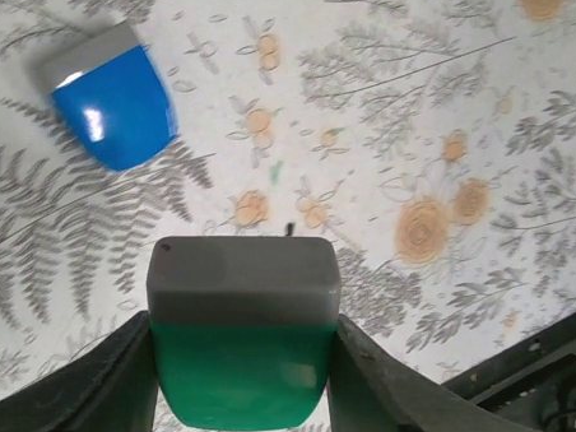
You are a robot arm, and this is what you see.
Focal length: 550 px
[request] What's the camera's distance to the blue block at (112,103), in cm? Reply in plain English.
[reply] From the lens, the blue block at (112,103) is about 21.9 cm away.
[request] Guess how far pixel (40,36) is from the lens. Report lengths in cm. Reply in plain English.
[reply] Along the camera's viewing axis, pixel (40,36) is 22.4 cm out.
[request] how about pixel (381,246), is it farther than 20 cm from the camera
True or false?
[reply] True
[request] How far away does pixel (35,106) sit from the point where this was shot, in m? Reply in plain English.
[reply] The camera sees pixel (35,106) at a depth of 0.226 m.
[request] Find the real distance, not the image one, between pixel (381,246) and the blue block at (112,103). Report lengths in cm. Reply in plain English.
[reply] Taking depth into account, pixel (381,246) and the blue block at (112,103) are 17.6 cm apart.
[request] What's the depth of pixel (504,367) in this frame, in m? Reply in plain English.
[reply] The distance between the lens and pixel (504,367) is 0.398 m.
